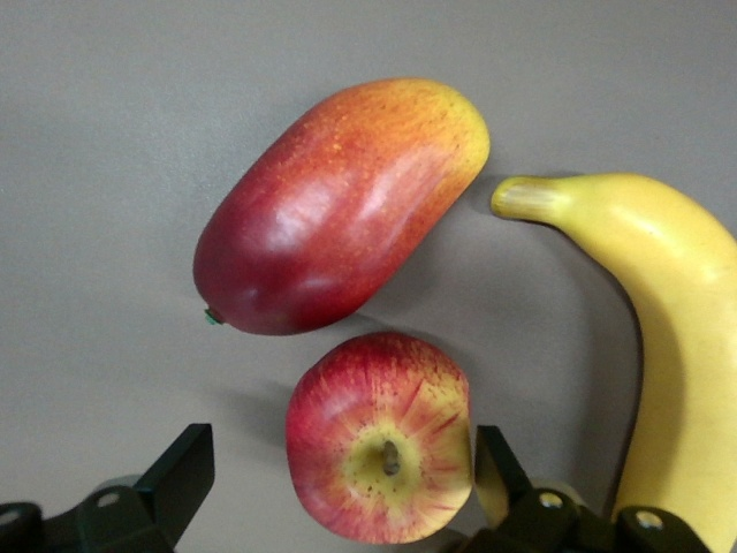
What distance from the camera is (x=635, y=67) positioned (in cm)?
19.0

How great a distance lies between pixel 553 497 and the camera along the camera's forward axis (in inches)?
4.14

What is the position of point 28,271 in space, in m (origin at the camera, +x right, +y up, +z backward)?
(-0.162, 0.005, -0.208)

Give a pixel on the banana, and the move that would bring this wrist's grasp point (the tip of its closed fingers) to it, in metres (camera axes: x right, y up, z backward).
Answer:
[678, 347], offset (0.126, 0.037, -0.003)

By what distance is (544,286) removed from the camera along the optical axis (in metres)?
0.20

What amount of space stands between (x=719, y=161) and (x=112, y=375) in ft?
0.96

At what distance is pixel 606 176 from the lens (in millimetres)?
174

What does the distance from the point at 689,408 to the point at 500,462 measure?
0.310 feet

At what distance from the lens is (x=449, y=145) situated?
0.496ft

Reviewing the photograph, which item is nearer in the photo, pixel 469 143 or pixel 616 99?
pixel 469 143

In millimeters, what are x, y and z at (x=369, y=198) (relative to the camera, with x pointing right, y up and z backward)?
(-1, 27, -146)

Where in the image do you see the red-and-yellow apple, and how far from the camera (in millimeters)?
(380, 455), 145 millimeters

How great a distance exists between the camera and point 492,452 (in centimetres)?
13.1

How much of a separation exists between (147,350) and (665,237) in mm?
224

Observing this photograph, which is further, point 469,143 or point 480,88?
point 480,88

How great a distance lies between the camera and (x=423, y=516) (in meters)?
0.14

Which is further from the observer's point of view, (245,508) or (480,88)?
(245,508)

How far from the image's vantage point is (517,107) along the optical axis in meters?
0.19

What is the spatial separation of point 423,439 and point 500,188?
0.350ft

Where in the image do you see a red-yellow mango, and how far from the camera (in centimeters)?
(335, 207), 14.5 centimeters
